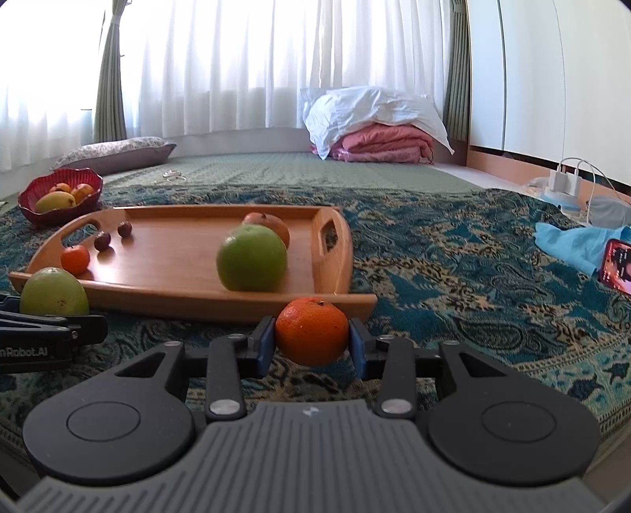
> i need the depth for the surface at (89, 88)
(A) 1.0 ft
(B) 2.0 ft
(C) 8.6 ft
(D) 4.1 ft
D
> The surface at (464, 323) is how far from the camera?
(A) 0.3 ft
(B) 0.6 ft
B
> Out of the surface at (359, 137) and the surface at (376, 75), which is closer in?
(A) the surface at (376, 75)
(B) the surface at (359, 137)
B
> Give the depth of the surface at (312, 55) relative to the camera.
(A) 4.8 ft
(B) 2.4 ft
A
